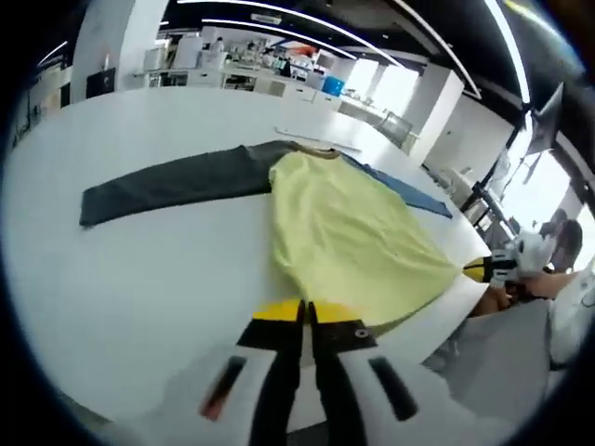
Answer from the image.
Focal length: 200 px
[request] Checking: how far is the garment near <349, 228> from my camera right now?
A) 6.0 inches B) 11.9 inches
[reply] B) 11.9 inches
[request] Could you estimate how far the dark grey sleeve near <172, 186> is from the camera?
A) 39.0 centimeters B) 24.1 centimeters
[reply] B) 24.1 centimeters
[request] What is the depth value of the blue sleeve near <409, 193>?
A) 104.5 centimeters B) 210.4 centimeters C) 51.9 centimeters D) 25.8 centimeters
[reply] C) 51.9 centimeters
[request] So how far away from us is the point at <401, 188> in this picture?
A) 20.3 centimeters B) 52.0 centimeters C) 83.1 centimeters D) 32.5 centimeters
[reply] B) 52.0 centimeters
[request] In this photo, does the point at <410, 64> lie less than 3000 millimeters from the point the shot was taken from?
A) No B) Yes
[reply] A) No
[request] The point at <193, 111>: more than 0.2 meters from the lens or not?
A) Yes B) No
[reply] A) Yes
